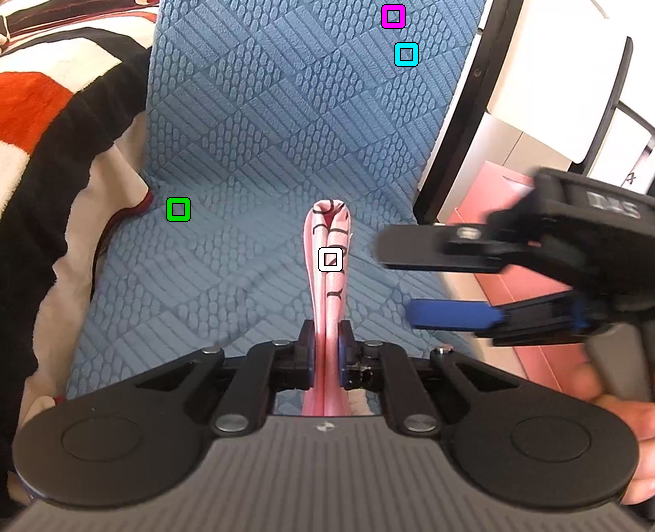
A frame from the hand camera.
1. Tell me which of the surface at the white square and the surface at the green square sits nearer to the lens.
surface at the white square
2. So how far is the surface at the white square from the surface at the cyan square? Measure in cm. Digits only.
29.5
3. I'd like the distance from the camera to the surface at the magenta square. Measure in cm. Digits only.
26.2
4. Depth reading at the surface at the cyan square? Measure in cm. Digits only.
29.9
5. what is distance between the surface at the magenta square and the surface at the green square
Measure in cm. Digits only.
32.8
